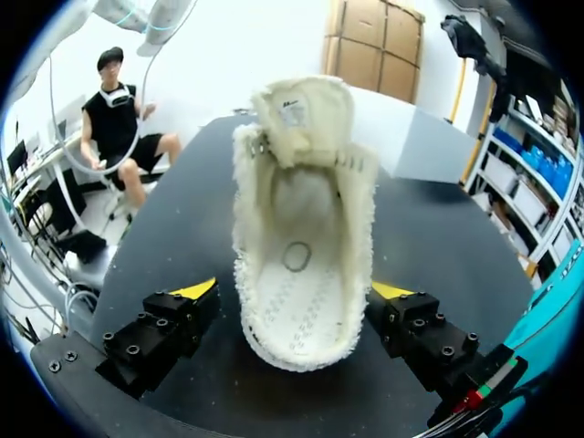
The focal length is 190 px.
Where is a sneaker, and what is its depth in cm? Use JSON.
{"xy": [301, 265], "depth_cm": 14.7}
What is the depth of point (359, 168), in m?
0.128
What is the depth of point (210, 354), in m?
0.094
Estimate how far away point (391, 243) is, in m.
0.191
